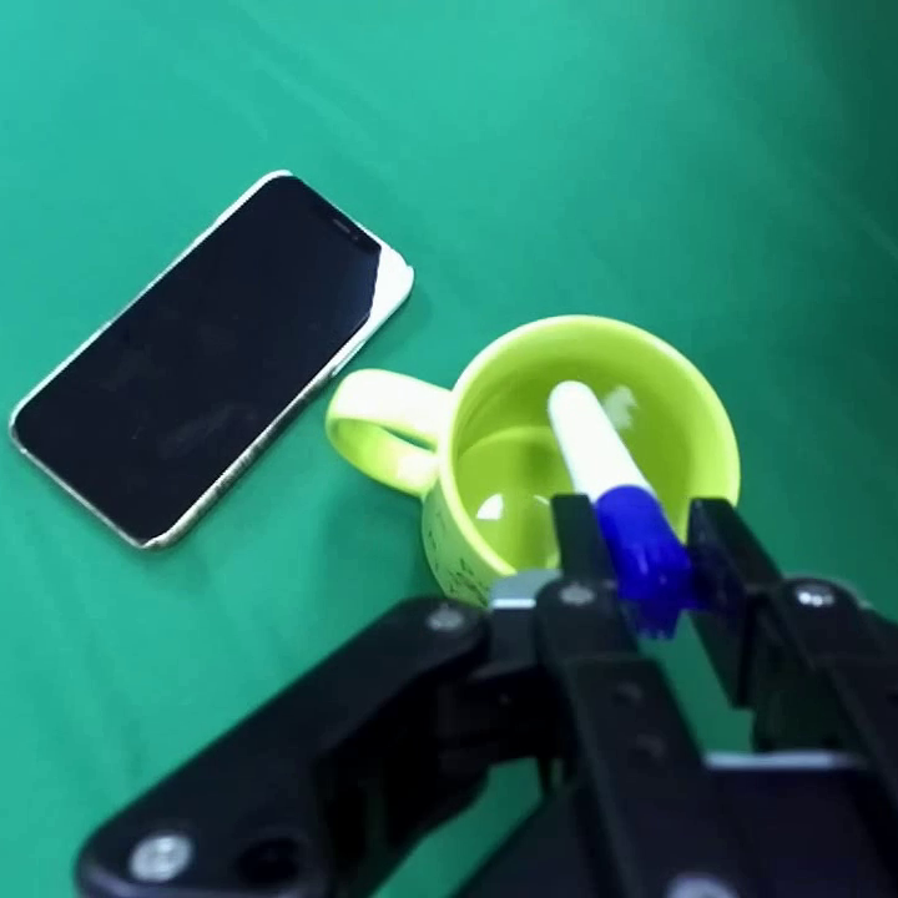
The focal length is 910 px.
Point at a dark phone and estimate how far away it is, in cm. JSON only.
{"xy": [154, 415], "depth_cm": 33.0}
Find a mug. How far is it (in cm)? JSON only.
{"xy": [453, 444], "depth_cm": 25.2}
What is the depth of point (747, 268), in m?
0.385
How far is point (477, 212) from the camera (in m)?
0.376
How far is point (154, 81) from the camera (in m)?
0.375
